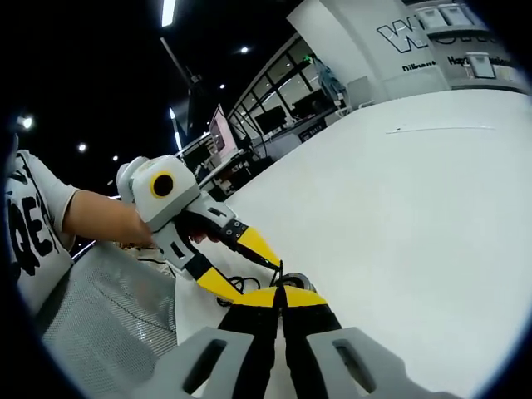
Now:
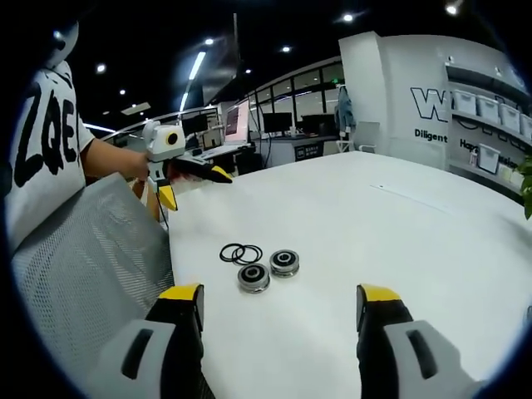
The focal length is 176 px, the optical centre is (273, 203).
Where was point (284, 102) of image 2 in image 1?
[271, 99]
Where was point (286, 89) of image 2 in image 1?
[266, 87]
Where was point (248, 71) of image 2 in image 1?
[222, 86]
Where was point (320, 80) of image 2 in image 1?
[292, 63]
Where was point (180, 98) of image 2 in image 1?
[174, 138]
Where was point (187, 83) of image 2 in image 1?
[172, 122]
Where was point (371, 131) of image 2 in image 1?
[362, 88]
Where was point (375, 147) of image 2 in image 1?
[373, 101]
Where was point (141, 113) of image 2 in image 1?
hidden
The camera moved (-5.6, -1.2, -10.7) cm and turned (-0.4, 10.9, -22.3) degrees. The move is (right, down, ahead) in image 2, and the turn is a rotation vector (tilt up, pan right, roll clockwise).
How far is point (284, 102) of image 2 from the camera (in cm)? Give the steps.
Same point in image 1: (271, 99)
Lens distortion: too large to triangulate
Depth by eye: about 400.6 cm
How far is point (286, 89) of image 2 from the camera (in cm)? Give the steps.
Same point in image 1: (266, 87)
Lens distortion: too large to triangulate
Depth by eye: about 377.0 cm
